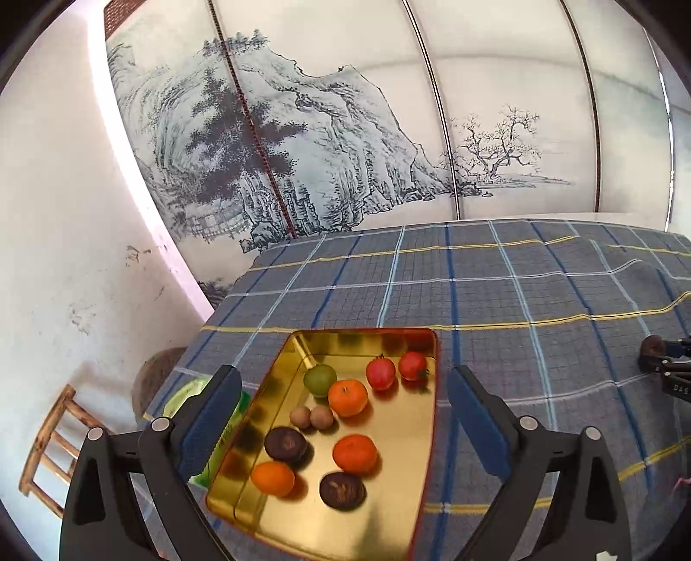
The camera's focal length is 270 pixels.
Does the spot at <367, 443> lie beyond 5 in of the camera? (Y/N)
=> Y
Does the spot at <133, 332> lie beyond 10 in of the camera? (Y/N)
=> Y
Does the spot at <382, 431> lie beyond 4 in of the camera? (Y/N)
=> Y
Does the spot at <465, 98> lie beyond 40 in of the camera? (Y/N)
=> N
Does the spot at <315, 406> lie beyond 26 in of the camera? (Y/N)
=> N
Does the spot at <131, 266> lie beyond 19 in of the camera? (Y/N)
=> Y
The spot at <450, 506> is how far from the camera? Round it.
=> Estimated at 6 in.
